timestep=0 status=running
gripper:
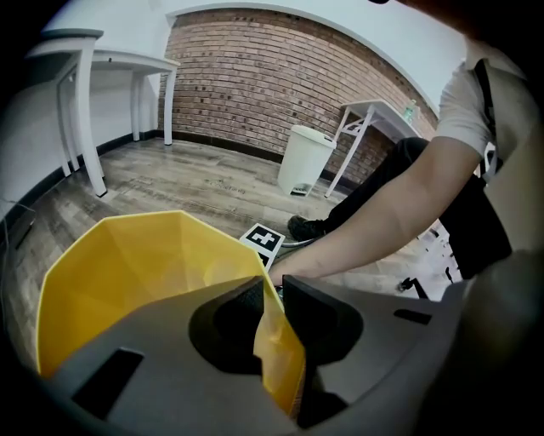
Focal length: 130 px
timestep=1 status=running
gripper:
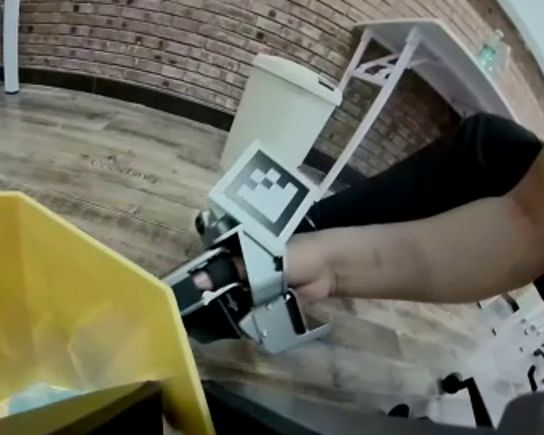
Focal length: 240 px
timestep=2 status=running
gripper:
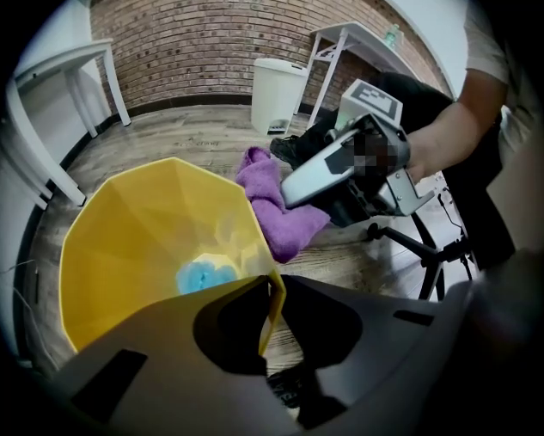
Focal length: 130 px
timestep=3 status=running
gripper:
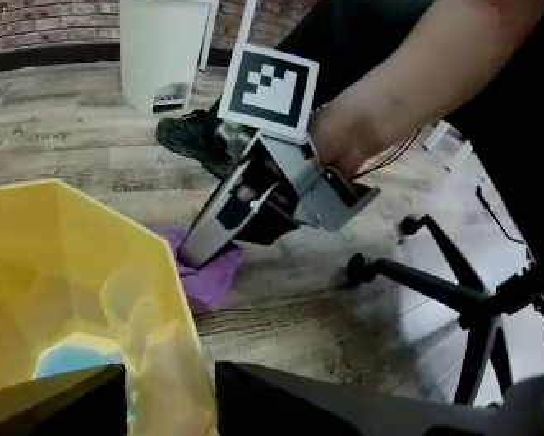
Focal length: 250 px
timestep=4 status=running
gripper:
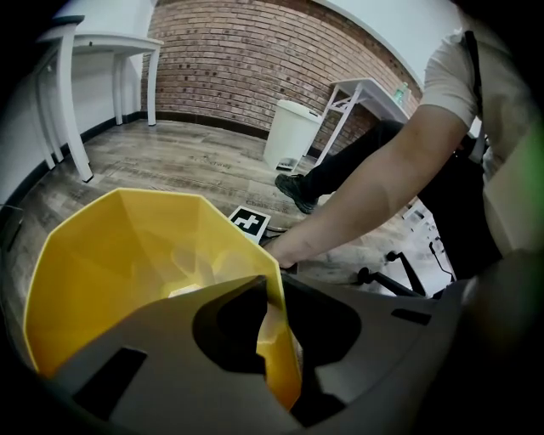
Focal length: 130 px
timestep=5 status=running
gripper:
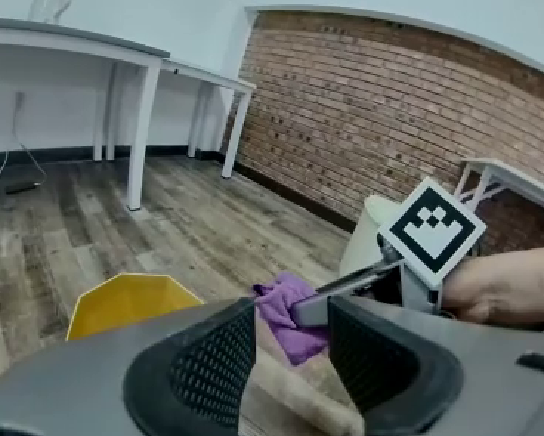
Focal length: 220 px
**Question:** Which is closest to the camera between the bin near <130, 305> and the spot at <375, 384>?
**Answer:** the spot at <375, 384>

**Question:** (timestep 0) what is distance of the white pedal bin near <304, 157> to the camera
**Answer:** about 66.4 cm

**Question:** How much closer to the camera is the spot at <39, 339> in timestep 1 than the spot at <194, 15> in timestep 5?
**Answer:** 111.7 cm

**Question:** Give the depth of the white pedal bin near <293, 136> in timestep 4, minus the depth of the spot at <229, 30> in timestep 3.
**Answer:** -51.8 cm

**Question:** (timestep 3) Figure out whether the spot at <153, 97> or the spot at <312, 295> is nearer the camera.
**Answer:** the spot at <312, 295>

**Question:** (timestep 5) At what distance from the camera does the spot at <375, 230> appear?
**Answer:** about 82.8 cm

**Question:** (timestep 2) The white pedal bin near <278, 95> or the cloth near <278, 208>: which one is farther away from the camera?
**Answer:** the white pedal bin

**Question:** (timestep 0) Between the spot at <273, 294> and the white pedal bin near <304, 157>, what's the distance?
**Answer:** about 70.4 cm

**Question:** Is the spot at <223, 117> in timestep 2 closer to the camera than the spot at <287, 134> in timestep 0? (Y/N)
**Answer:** Y

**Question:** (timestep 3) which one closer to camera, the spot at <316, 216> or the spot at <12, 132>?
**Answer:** the spot at <316, 216>

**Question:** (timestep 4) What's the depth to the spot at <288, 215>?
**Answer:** about 56.6 cm

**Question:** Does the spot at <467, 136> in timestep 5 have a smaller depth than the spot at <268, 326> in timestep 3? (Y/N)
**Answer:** N

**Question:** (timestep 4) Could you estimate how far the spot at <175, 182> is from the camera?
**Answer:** about 47.2 cm

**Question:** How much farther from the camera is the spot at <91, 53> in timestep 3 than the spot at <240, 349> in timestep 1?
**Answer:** 48.4 cm

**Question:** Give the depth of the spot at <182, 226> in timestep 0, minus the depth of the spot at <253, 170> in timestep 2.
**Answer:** 3.6 cm

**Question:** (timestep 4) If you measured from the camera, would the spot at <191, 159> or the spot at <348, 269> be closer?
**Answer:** the spot at <348, 269>

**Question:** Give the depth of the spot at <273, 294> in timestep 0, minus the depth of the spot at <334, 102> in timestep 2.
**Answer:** -86.0 cm

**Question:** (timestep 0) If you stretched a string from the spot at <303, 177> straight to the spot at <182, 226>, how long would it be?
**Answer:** about 71.4 cm

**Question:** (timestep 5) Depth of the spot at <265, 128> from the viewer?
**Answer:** about 171.2 cm

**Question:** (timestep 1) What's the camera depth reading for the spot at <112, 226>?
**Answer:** about 43.4 cm

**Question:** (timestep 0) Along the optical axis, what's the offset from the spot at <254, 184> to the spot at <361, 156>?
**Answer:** about 34.5 cm

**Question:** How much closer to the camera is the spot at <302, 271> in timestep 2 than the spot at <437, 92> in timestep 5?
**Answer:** 61.8 cm

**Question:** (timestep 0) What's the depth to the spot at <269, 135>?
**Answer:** about 111.2 cm

